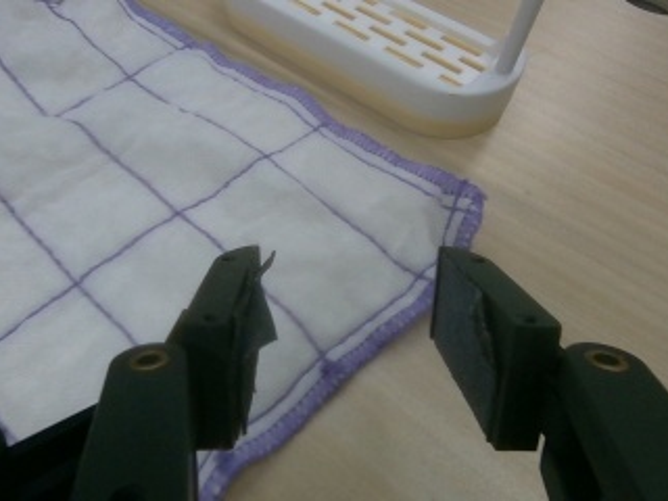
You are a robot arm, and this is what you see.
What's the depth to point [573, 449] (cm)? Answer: approximately 6.6 cm
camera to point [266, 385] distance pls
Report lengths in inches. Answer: approximately 5.8 in
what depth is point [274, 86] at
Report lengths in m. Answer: approximately 0.221 m
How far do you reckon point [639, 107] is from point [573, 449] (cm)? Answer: approximately 22.3 cm
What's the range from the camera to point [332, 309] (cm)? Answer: approximately 16.3 cm
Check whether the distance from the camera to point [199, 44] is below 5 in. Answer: no
